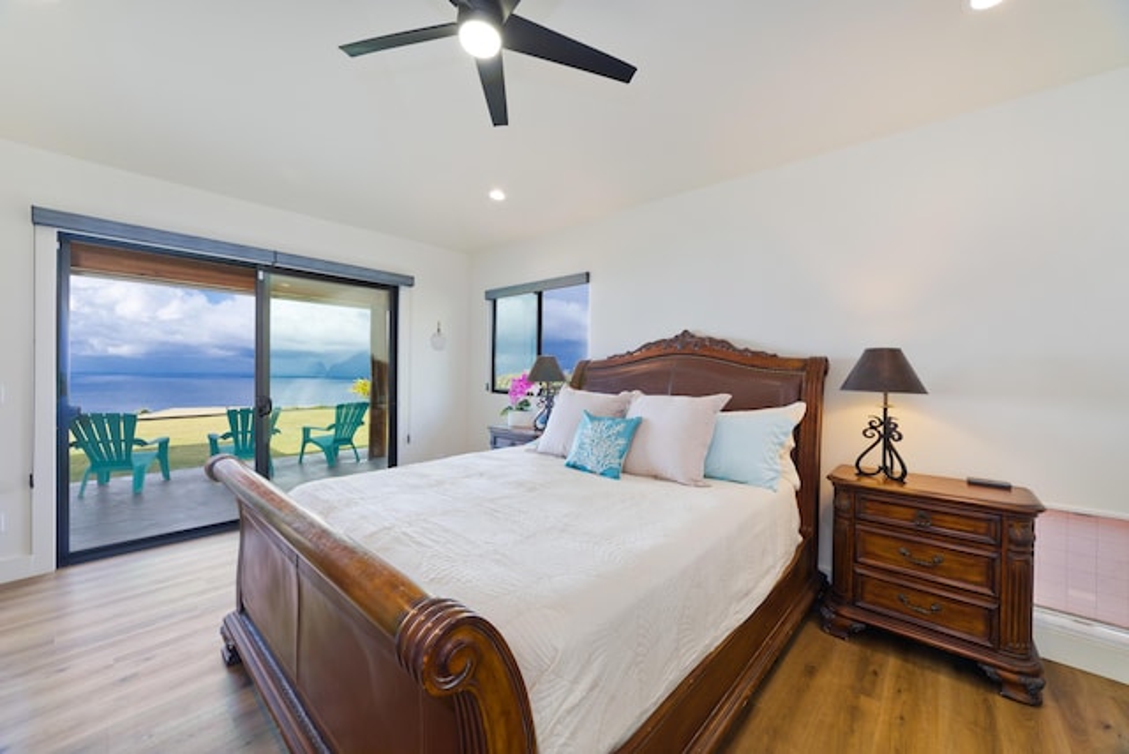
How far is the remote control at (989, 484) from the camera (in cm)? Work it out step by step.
Opposite edges: (966, 480), (1012, 487)
Physical size across the line of sight ≈ 22.3 cm
Size in the image = √((1012 - 966)² + (487 - 480)²) = 47 px
Focal length ≈ 440 px
Distance = focal length · physical size / size in the image = 440 · 22.3 / 47 = 208.8 cm
